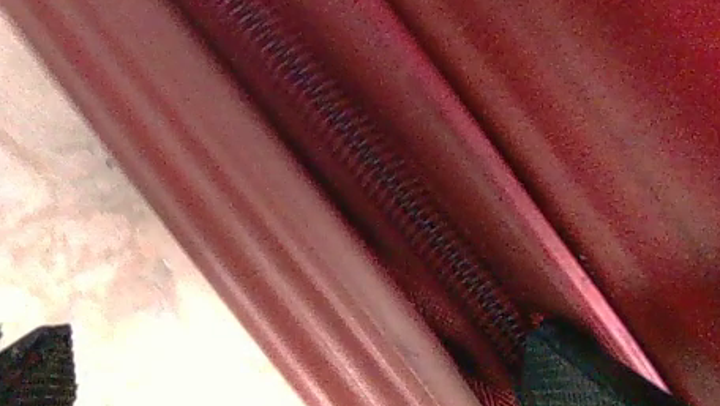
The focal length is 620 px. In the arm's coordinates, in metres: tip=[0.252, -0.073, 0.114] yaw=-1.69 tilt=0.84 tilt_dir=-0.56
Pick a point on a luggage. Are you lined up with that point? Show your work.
Luggage: at (428, 41)
Going straight down, the gripper lands at: (149, 337)
Gap right in the image ~ 0.006 m
Gap up in the image ~ 0.042 m
Image right, in the arm's axes = (cos(yaw), sin(yaw)) = (cos(-1.69), sin(-1.69)) = (-0.119, -0.993)
Image up, in the arm's axes = (-sin(yaw), cos(yaw)) = (0.993, -0.119)
Move = gap right * image right + gap up * image up = 0.006 * (-0.119, -0.993) + 0.042 * (0.993, -0.119) = (0.041, -0.011) m
New position = tip + move = (0.252, -0.073) + (0.041, -0.011) = (0.293, -0.084) m
Distance to move = sqrt(0.041**2 + (-0.011)**2) = 0.042 m
Lined up (within 0.02 m)? 0.042 >= 0.02, so no
